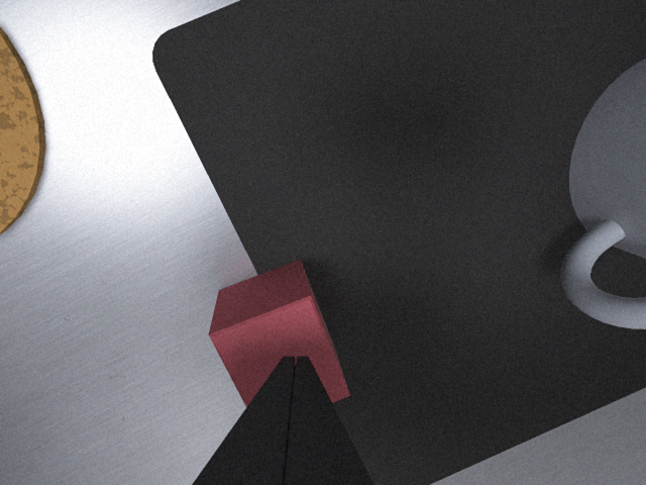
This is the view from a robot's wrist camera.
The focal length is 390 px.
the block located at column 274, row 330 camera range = 5.0 inches
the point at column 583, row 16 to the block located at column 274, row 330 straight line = 6.5 inches
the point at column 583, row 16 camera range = 5.8 inches
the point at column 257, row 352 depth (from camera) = 5.1 inches
